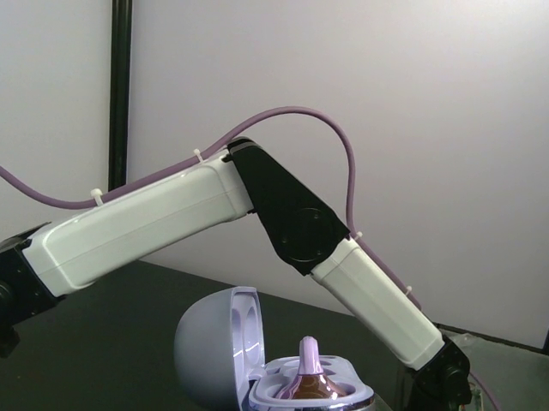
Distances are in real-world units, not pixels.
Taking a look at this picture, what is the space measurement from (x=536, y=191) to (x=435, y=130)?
21.7 cm

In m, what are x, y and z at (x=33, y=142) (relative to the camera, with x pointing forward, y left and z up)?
(0.748, 0.451, 0.119)

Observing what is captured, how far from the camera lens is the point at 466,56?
643mm

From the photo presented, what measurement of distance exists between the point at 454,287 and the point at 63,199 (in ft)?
2.742

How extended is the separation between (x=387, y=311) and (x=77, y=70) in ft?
2.510

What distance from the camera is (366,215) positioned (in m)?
0.757

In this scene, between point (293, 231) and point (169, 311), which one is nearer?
point (293, 231)

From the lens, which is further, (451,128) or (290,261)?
(451,128)

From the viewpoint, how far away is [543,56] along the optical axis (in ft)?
1.970

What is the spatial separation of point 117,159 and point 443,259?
762mm

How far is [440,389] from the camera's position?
40.7cm

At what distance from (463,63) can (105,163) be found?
80.1 centimetres

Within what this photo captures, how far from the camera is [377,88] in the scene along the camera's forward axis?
70.6cm

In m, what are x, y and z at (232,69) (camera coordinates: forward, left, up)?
(0.799, 0.086, 0.286)

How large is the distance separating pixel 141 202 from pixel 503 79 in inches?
25.39

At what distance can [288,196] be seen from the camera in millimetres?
315

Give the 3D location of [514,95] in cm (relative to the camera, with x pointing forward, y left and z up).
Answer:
(62.7, -43.0, 19.8)

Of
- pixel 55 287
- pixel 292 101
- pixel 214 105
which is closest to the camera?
pixel 55 287

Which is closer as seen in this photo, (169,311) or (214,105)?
(169,311)

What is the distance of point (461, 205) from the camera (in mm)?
691

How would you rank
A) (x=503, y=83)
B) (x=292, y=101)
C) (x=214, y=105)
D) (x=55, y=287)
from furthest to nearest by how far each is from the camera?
(x=214, y=105), (x=292, y=101), (x=503, y=83), (x=55, y=287)

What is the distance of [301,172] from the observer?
2.591 ft

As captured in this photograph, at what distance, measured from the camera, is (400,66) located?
68.5 cm
